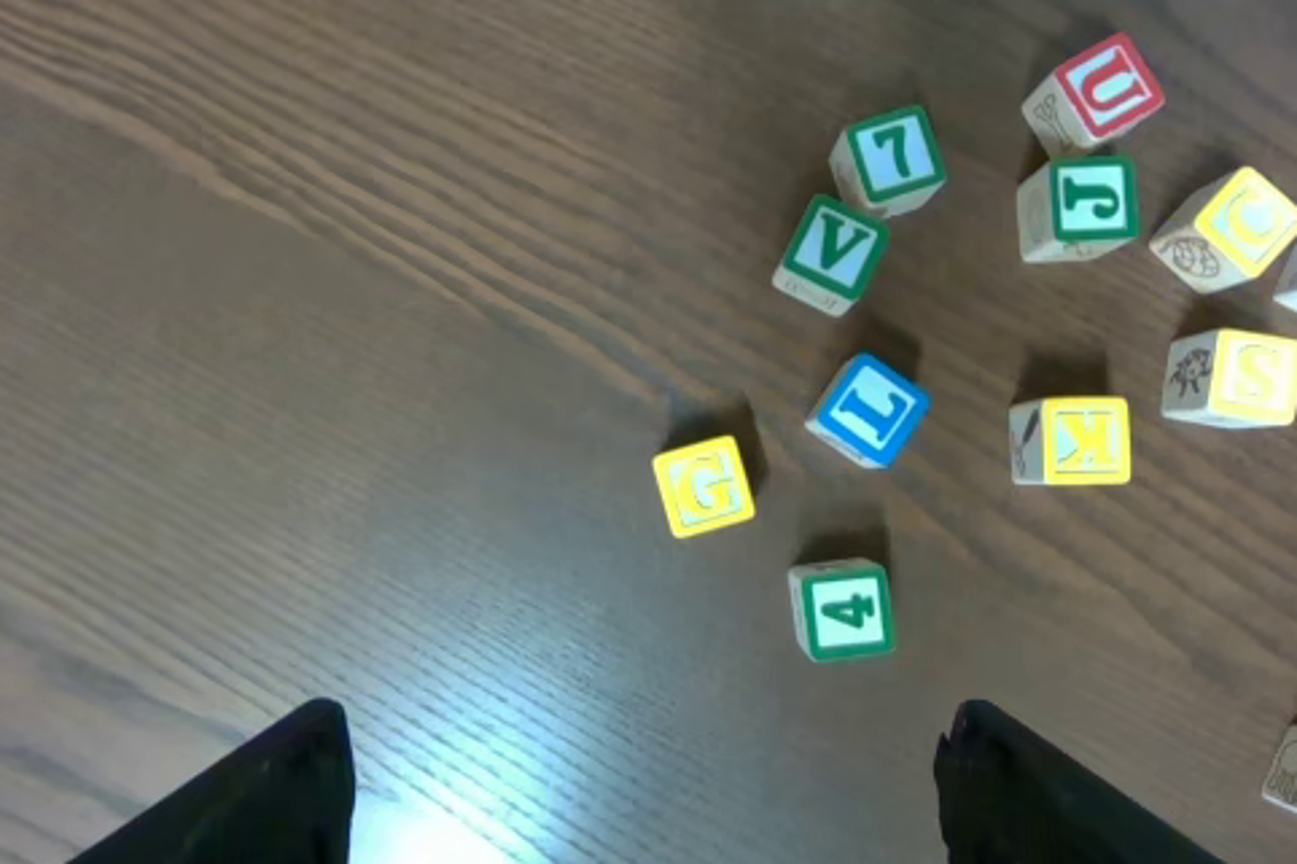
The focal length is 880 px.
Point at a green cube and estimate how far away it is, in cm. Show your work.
Position in the image: (838, 590)
Edge pixels: (796, 616), (892, 604)
Size in the image = √((892 - 796)² + (616 - 604)²) = 97 px
Real size ≈ 3.3 cm
Distance from the camera = focal length · real size / size in the image = 880 · 3.3 / 97 = 29.9 cm
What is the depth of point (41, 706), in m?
0.343
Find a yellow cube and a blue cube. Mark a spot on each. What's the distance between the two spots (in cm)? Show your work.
Yellow cube: at (700, 472), depth ≈ 30.7 cm
Blue cube: at (875, 405), depth ≈ 30.7 cm
Difference across the image ≈ 6.6 cm
Depth difference = 30.7 - 30.7 = 0.0 cm
Total distance = √(difference across the image² + depth difference²) = √(6.6² + 0.0²) = 6.6 cm
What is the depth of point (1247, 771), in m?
0.327
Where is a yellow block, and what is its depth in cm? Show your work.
Position in the image: (1252, 222)
Edge pixels: (1220, 194), (1282, 250)
Size in the image = √((1282 - 1220)² + (250 - 194)²) = 84 px
Real size ≈ 2.9 cm
Distance from the camera = focal length · real size / size in the image = 880 · 2.9 / 84 = 30.4 cm
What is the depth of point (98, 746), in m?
0.341
